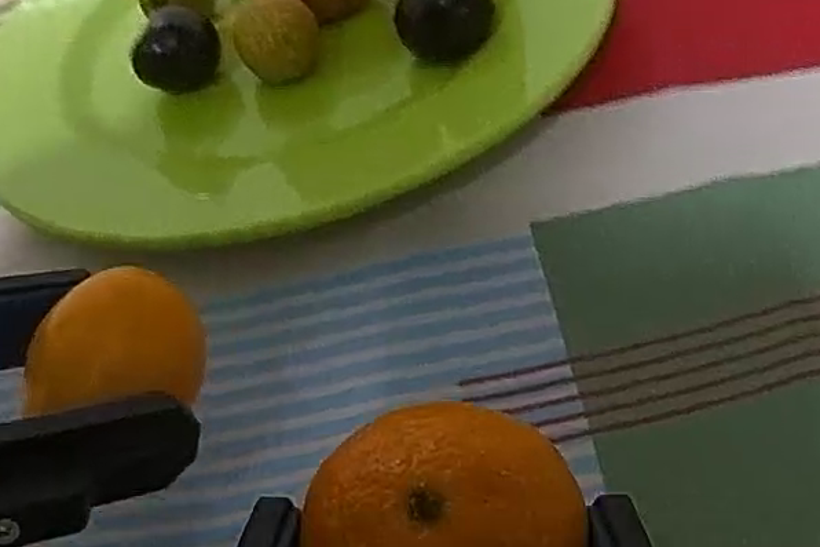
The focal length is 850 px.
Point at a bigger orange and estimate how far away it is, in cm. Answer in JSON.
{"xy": [440, 527], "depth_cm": 10.3}
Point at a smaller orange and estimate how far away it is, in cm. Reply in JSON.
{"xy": [127, 328], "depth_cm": 13.7}
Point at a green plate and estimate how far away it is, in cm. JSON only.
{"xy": [88, 155], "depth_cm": 23.4}
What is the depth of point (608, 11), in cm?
22.5
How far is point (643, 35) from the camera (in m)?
0.248
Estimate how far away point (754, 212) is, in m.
0.201
